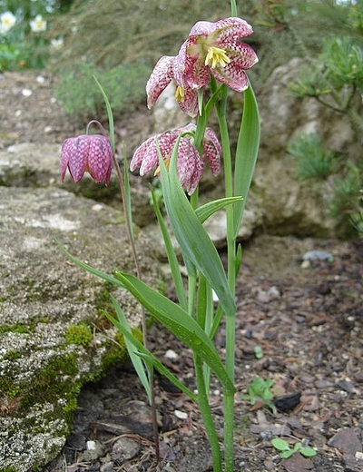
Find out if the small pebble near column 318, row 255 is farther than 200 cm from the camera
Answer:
No
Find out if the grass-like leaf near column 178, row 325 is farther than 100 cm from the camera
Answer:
No
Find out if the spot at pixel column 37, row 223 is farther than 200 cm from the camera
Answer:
No
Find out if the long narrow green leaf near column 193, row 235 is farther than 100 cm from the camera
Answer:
No
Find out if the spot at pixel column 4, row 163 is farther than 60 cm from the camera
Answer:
Yes
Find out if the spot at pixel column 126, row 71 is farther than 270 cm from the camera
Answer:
No
